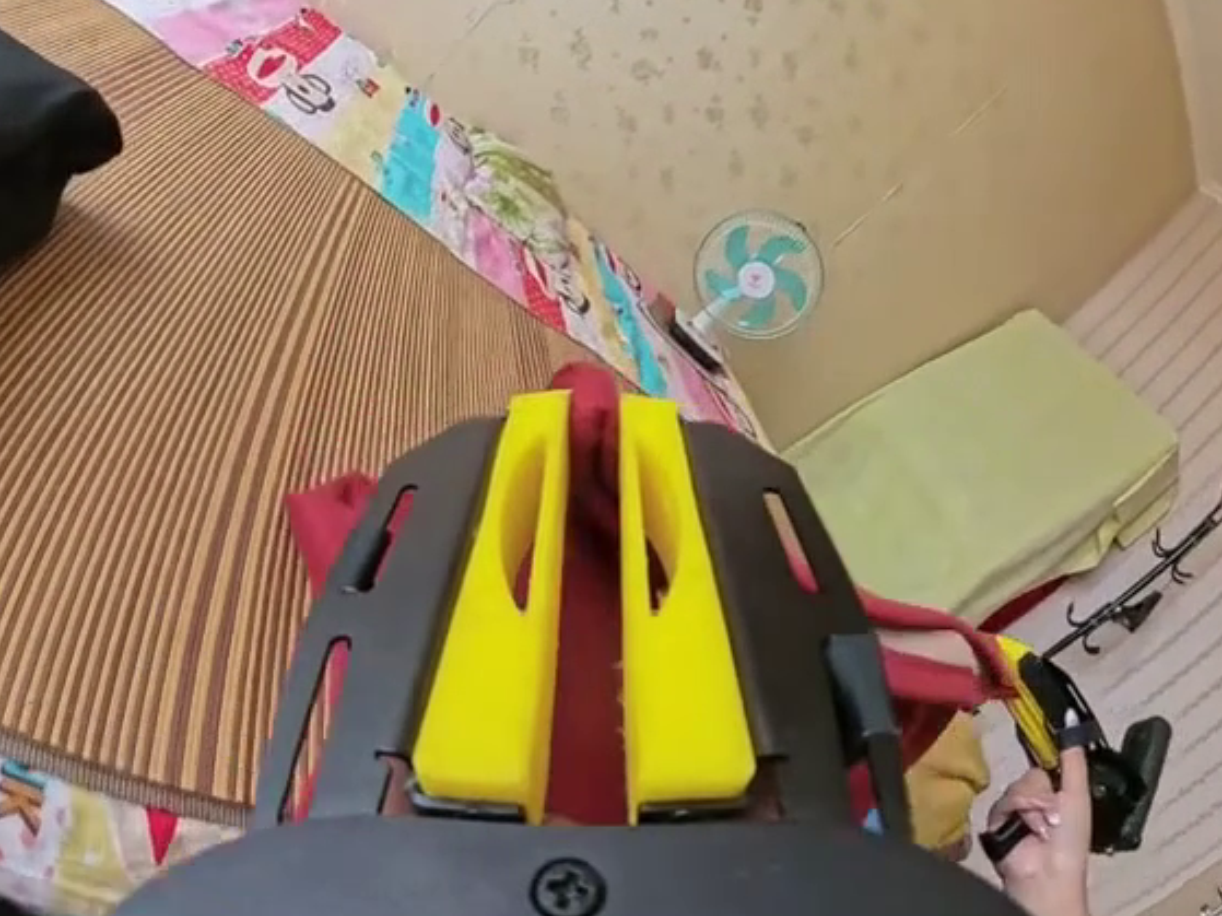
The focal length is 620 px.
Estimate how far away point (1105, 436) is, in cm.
202.5
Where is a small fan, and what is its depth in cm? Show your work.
Position in the image: (759, 276)
Opposite edges: (696, 279), (820, 279)
Apparent size = 820 - 696 = 124 px
Real size ≈ 41.8 cm
Distance = focal length × real size / apparent size = 620 × 41.8 / 124 = 209.0 cm
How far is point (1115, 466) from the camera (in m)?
1.95
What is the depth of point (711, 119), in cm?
192.5
